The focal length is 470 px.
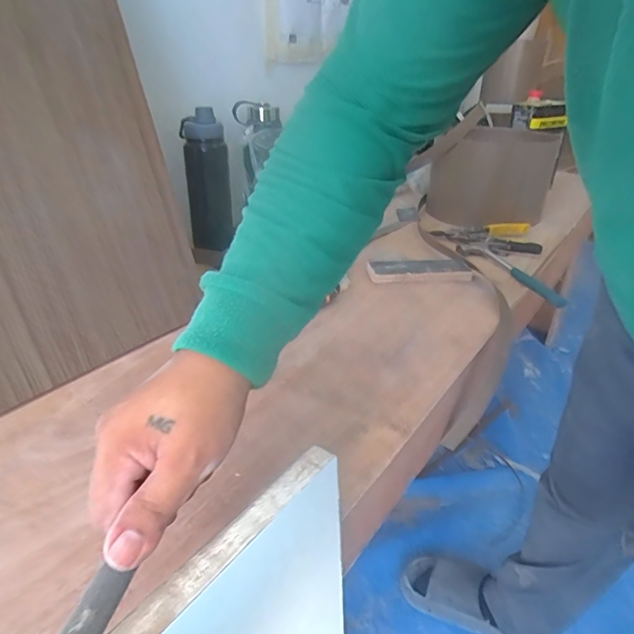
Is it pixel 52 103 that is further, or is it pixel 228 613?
pixel 52 103

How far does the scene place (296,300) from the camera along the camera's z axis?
30.9 centimetres

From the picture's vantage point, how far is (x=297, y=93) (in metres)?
1.066

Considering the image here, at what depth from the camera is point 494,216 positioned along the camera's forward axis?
1124mm

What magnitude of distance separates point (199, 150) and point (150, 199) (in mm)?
260

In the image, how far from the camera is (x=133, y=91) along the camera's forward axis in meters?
0.580

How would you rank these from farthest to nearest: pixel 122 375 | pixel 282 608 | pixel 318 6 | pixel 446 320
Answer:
pixel 318 6 > pixel 446 320 > pixel 122 375 > pixel 282 608

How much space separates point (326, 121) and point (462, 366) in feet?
1.239

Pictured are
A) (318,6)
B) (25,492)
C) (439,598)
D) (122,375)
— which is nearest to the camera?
(25,492)

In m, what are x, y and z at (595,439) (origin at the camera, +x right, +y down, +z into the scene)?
(0.342, 0.150, 0.574)

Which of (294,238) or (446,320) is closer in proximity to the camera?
(294,238)

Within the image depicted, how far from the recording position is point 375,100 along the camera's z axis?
32.4cm

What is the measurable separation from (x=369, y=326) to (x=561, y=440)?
0.310m

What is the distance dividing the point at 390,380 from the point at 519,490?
0.843 metres

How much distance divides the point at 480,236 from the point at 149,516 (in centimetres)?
92.3

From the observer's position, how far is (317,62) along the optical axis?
3.473 feet

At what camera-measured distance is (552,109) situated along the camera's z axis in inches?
50.66

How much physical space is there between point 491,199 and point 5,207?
3.246 feet

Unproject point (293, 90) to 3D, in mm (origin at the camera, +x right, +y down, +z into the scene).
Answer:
(-52, -510, 1052)

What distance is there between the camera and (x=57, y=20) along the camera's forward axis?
511 mm

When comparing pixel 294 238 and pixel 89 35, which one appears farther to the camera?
pixel 89 35

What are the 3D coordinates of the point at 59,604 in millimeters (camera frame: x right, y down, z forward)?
(-181, 202, 329)

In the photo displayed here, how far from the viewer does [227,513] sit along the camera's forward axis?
1.297ft
